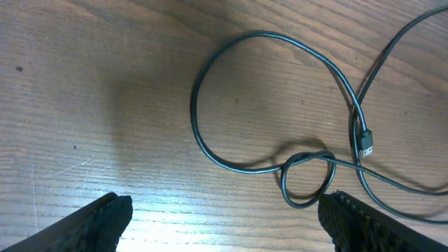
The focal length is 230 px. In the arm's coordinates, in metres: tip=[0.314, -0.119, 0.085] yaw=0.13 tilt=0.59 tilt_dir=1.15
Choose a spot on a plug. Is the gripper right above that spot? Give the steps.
Plug: pixel (365, 138)
Spot straight below the gripper: (185, 171)
Offset right in the image ≈ 0.176 m
Offset up in the image ≈ 0.027 m
Image right, in the arm's axes = (cos(yaw), sin(yaw)) = (cos(0.13), sin(0.13)) = (0.992, 0.130)
Image up, in the arm's axes = (-sin(yaw), cos(yaw)) = (-0.130, 0.992)
Move = offset right × image right + offset up × image up = 0.176 × (0.992, 0.130) + 0.027 × (-0.130, 0.992) = (0.171, 0.050) m
Target = tip + move = (0.314, -0.119) + (0.171, 0.050) = (0.485, -0.069) m
Distance to move = √(0.171² + 0.050²) = 0.178 m
Lined up (within 0.02 m)? 0.178 ≥ 0.02, so no
